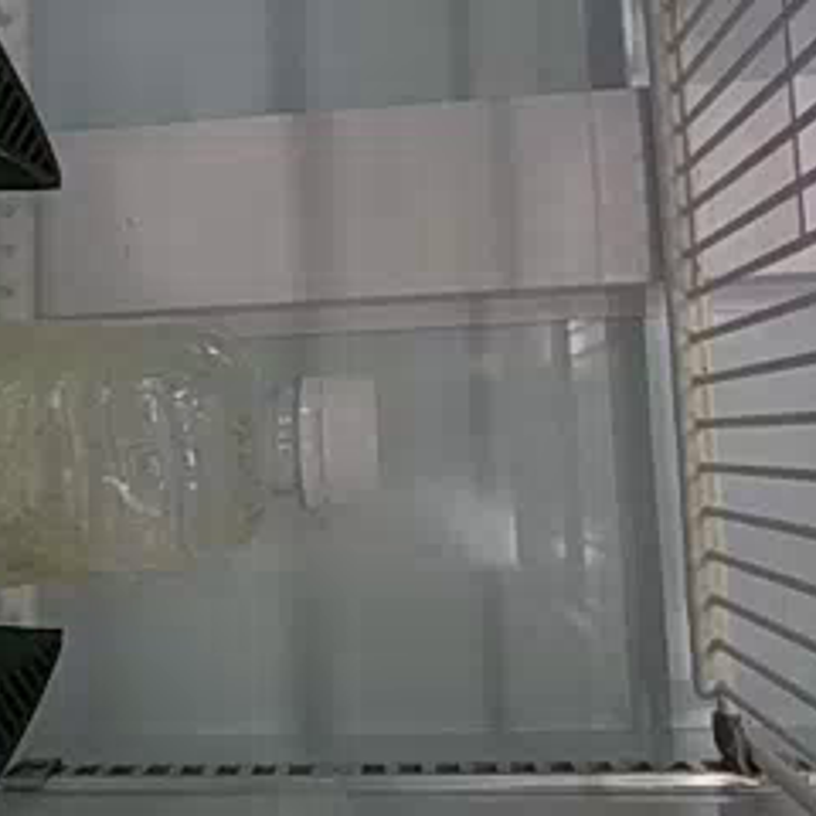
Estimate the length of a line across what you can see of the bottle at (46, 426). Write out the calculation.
Physical size ≈ 5.7 cm
Opposite edges: (43, 326), (53, 581)
Size in pixels = √((53 - 43)² + (581 - 326)²) = 255 px
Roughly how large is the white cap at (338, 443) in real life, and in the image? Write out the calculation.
Physical size ≈ 2.7 cm
Opposite edges: (338, 379), (338, 501)
Size in pixels = 501 - 379 = 122 px
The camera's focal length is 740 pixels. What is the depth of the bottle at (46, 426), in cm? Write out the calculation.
Depth = focal length × physical size / size in pixels = 740 × 5.7 / 255 = 16.5 cm
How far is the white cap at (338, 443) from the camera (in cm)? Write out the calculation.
Depth = focal length × physical size / size in pixels = 740 × 2.7 / 122 = 16.4 cm
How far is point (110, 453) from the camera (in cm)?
15.4
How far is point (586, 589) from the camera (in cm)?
32.2
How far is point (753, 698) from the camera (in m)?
0.284
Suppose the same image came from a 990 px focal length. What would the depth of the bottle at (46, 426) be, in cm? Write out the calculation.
Depth = focal length × physical size / size in pixels = 990 × 5.7 / 255 = 22.1 cm
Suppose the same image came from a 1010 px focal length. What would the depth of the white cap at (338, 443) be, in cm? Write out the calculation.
Depth = focal length × physical size / size in pixels = 1010 × 2.7 / 122 = 22.4 cm
